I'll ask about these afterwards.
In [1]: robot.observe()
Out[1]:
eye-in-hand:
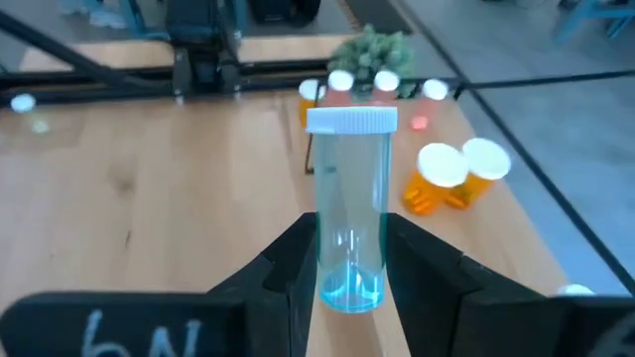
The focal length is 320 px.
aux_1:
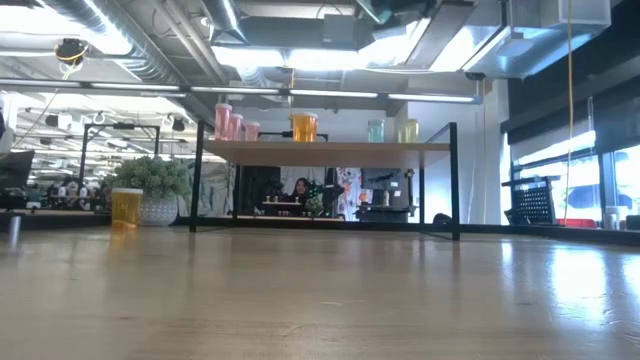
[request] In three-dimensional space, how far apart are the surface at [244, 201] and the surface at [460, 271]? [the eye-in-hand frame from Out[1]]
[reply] 442 mm
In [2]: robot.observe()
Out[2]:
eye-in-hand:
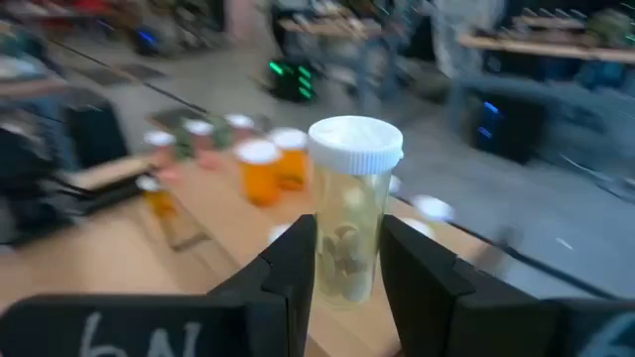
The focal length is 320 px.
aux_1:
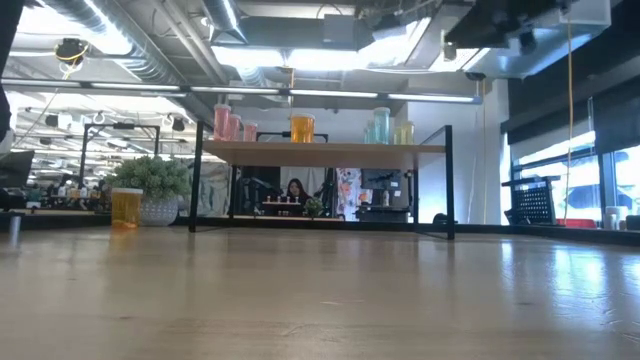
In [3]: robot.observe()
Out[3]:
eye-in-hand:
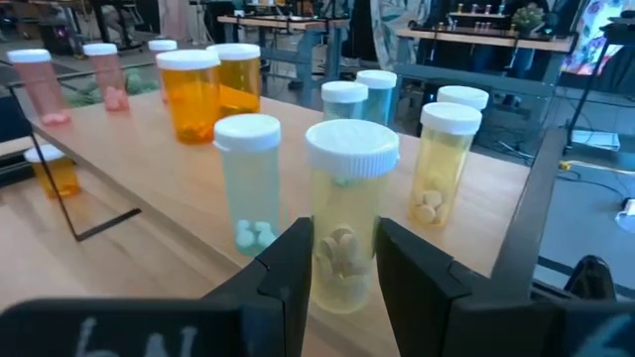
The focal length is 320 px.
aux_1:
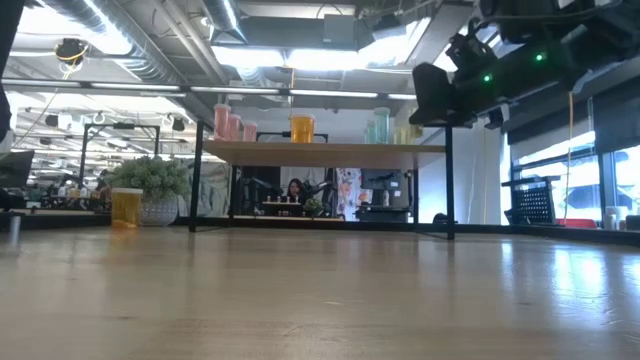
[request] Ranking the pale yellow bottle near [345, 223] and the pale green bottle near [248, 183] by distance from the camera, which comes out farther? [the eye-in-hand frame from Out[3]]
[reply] The pale green bottle
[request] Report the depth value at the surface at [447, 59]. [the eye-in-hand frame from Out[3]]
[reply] 3248 mm
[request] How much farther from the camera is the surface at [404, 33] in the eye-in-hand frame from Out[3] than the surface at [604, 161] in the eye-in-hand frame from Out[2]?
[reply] 541 mm
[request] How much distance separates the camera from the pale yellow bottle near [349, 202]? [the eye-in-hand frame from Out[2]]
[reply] 99 mm
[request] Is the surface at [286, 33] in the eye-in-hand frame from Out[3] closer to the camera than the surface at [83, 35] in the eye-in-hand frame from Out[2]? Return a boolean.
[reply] True
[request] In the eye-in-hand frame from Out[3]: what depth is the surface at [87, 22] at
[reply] 5601 mm
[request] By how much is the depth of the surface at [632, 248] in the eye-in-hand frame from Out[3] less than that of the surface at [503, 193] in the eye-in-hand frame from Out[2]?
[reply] 553 mm
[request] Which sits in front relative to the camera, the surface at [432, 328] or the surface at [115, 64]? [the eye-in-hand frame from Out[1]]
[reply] The surface at [432, 328]
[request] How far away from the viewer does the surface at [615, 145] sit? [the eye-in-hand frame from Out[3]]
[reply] 2603 mm
